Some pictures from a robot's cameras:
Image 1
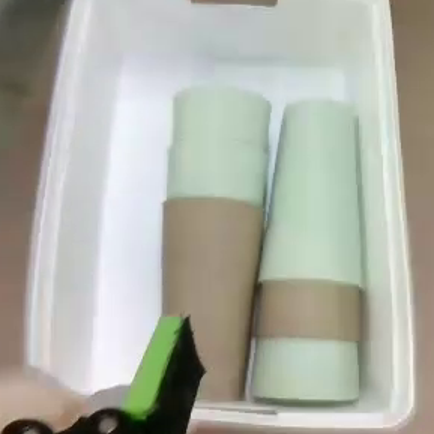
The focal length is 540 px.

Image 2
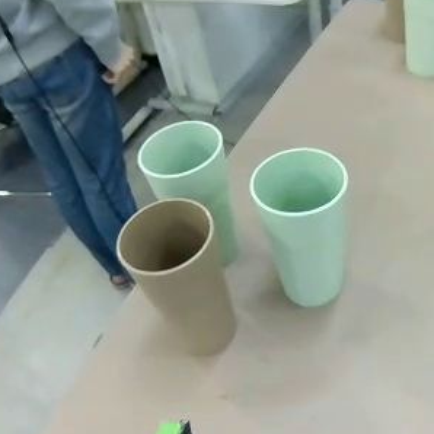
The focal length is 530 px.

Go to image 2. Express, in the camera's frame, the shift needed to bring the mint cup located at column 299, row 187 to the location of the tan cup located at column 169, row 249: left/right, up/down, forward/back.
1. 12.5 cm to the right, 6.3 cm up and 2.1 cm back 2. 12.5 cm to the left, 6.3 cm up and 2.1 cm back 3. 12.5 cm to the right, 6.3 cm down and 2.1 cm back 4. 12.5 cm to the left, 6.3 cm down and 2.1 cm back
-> 4. 12.5 cm to the left, 6.3 cm down and 2.1 cm back
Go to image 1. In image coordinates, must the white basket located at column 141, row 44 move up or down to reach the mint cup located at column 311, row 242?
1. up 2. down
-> 2. down
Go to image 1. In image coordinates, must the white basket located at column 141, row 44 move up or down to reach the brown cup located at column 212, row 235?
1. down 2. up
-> 1. down
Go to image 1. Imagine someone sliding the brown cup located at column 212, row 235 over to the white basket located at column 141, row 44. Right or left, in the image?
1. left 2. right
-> 1. left
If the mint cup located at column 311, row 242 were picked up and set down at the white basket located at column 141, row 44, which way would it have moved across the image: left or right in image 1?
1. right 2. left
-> 2. left
